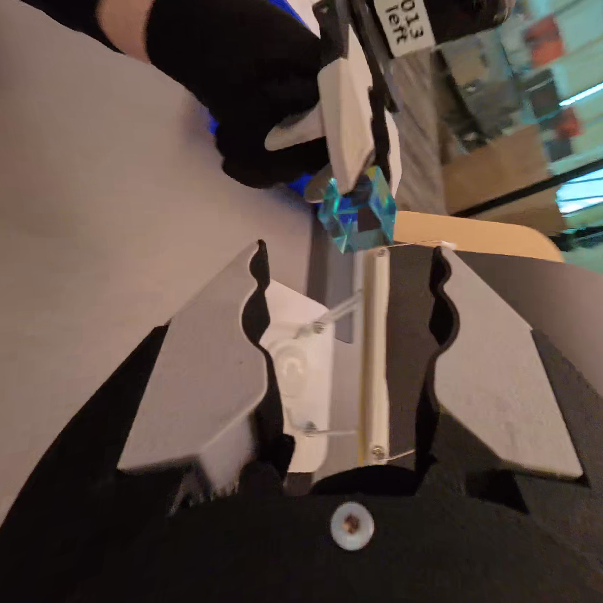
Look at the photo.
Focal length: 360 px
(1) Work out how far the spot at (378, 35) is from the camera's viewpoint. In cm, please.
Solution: I'd estimate 21.8 centimetres.
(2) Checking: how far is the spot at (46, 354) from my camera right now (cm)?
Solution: Close to 30.5 centimetres.
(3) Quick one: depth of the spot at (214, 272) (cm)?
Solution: About 42.9 centimetres from the camera.
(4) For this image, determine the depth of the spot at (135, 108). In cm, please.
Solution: Close to 40.2 centimetres.
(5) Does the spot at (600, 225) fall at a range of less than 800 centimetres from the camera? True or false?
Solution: True
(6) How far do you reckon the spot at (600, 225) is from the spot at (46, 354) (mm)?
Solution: ~5471 millimetres
